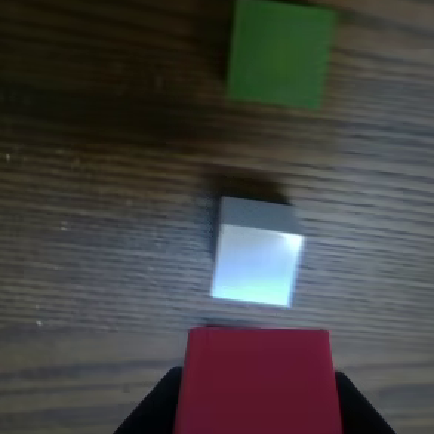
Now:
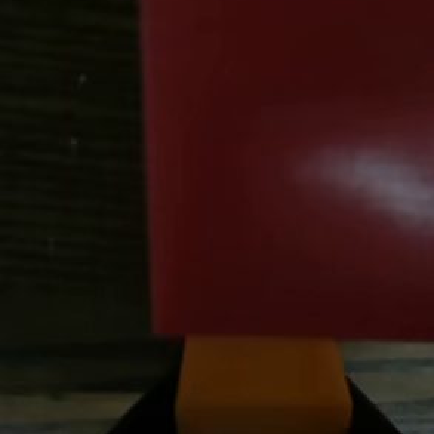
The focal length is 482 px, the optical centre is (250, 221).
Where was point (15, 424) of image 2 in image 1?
[102, 406]
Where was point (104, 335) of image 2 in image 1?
[155, 357]
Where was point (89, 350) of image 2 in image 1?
[147, 364]
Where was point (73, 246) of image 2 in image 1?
[145, 314]
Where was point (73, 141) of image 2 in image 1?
[151, 268]
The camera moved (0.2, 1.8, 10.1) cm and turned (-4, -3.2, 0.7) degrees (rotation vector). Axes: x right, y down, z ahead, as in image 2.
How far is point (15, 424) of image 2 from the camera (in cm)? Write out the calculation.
In image 1: (102, 406)
Lens distortion: small
Without the rotation = (102, 406) rotated by (4, 3.2, -0.7) degrees = (136, 367)
Parallax in x = 136 - 15 = 121 px
Pixels from centre = 136 - 250 = -114 px
Depth = (focal length * move right - pixels from centre * move ahead) / parallax = (482 * 0.2 - (-114) * 10.1) / 121 = (96.4 - (-1151.4)) / 121 = 1247.8 / 121 = 10.3 cm
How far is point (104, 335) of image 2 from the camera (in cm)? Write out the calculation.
In image 1: (155, 357)
Lens distortion: small
Without the rotation = (155, 357) rotated by (4, 3.2, -0.7) degrees = (185, 321)
Parallax in x = 185 - 104 = 81 px
Pixels from centre = 185 - 250 = -65 px
Depth = (focal length * move right - pixels from centre * move ahead) / parallax = (482 * 0.2 - (-65) * 10.1) / 81 = (96.4 - (-656.5)) / 81 = 752.9 / 81 = 9.3 cm
